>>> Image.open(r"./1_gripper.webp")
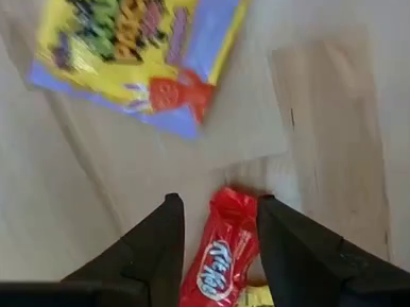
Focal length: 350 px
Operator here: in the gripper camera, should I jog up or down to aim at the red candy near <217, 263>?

Camera frame says down.

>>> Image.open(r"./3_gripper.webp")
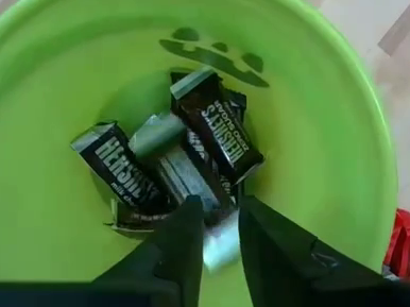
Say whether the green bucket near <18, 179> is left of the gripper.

Yes

